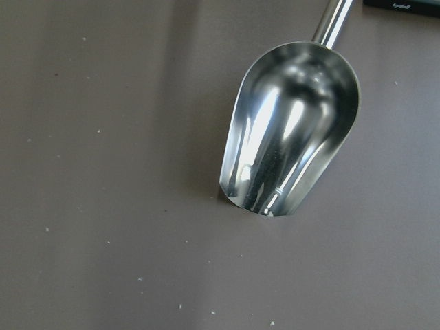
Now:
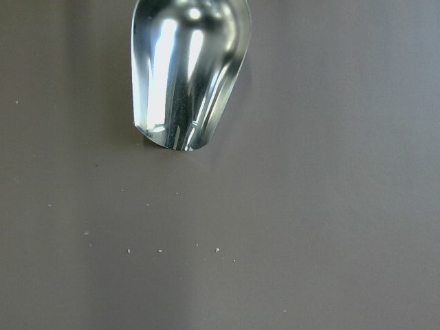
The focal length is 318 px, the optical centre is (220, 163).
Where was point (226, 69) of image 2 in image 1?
[322, 146]
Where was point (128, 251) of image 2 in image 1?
[180, 306]
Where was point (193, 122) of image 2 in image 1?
[276, 189]
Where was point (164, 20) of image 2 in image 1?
[269, 86]
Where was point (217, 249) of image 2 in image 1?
[272, 323]
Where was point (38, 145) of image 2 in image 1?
[110, 177]
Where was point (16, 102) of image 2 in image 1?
[98, 131]
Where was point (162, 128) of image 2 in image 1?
[244, 188]
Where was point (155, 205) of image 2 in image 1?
[216, 263]
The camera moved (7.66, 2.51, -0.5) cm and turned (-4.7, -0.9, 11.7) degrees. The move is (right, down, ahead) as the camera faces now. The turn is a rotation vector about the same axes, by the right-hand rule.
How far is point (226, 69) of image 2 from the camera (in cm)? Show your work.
Same point in image 1: (322, 146)
Lens distortion: small
With the camera's turn undone = (322, 146) rotated by (4.7, 0.9, -11.7) degrees = (320, 98)
Parallax in x = 320 - 226 = 94 px
Pixels from centre = 320 - 220 = 100 px
Depth = (focal length * move right - pixels from centre * move ahead) / parallax = (318 * 7.66 - 100 * (-0.5)) / 94 = (2435.88 - (-50)) / 94 = 2485.88 / 94 = 26.4 cm
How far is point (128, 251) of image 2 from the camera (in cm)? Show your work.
Same point in image 1: (180, 306)
Lens distortion: small
With the camera's turn undone = (180, 306) rotated by (4.7, 0.9, -11.7) degrees = (212, 280)
Parallax in x = 212 - 128 = 84 px
Pixels from centre = 212 - 220 = -8 px
Depth = (focal length * move right - pixels from centre * move ahead) / parallax = (318 * 7.66 - (-8) * (-0.5)) / 84 = (2435.88 - 4) / 84 = 2431.88 / 84 = 29.0 cm
